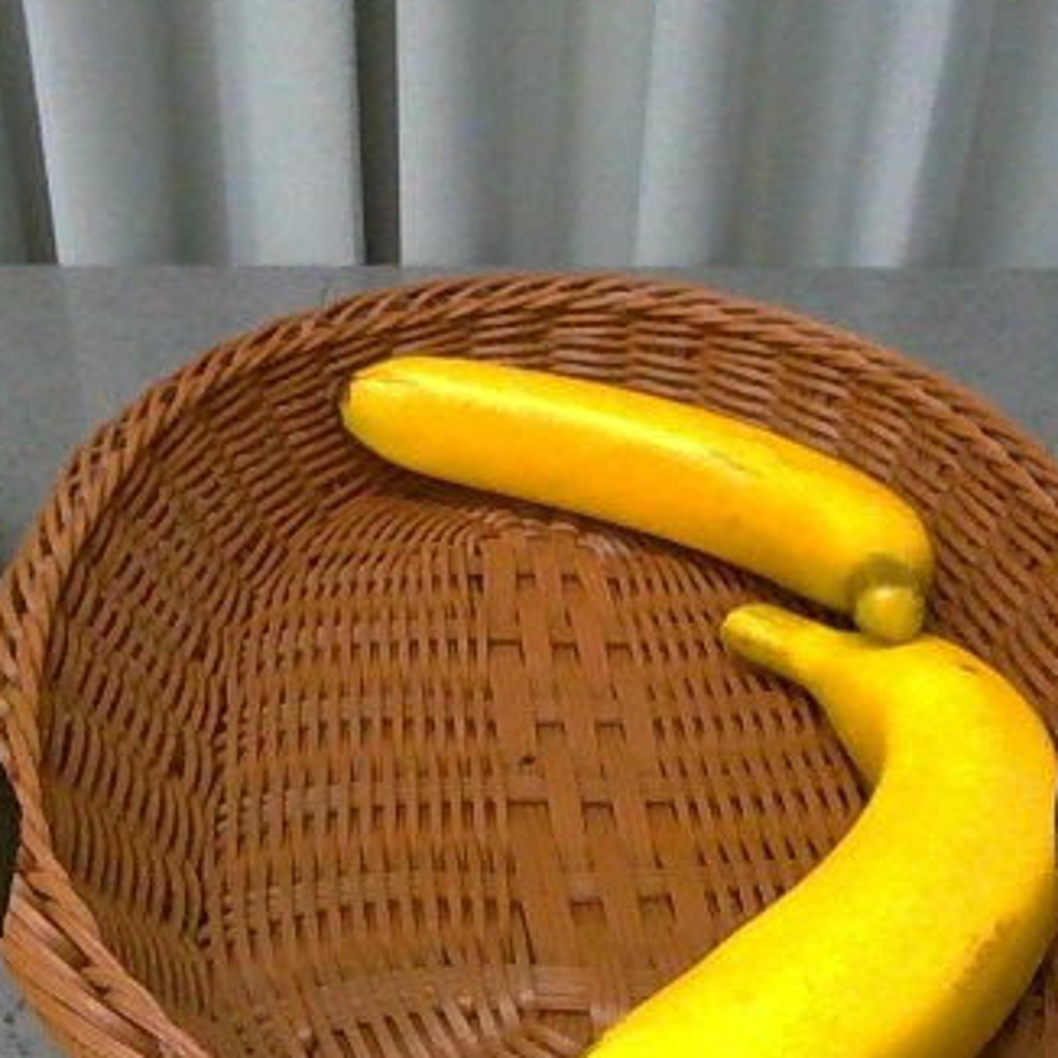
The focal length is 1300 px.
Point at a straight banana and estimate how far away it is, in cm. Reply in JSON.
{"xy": [699, 478], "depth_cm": 36.7}
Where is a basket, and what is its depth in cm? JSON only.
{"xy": [404, 770], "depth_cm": 31.5}
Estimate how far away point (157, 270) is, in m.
0.64
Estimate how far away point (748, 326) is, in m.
0.41
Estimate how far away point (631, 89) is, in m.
0.63
